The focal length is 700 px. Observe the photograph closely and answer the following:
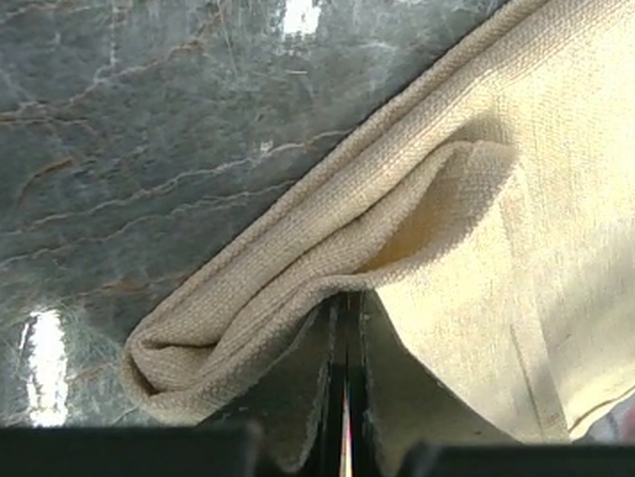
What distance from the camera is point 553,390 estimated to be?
25.8 cm

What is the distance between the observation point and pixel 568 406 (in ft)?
0.936

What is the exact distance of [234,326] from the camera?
0.434 ft

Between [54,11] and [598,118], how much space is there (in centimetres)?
12.3

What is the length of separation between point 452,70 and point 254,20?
0.155ft

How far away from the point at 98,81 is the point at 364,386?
2.20 inches

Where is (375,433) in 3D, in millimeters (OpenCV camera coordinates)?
(6, 21, 76)

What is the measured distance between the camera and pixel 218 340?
5.30 inches

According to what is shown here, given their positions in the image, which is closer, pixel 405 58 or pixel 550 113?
pixel 405 58

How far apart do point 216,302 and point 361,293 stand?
0.092 ft

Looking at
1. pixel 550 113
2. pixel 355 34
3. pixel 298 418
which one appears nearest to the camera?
pixel 298 418

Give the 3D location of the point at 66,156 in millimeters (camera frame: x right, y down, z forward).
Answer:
(-36, -12, 103)

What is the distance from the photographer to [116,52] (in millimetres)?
98

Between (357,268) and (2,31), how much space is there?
0.248ft

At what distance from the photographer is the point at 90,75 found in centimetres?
9.8

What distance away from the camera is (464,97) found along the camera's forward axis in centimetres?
13.6

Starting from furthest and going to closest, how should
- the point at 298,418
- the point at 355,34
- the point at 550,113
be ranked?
the point at 550,113, the point at 355,34, the point at 298,418

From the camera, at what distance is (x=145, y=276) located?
0.125 meters

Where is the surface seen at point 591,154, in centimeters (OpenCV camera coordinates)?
(6.8, -2.1, 17.0)

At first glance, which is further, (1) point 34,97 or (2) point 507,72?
(2) point 507,72

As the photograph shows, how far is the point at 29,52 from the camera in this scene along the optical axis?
0.300 feet

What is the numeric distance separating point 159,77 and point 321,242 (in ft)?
0.157

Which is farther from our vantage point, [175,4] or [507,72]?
[507,72]
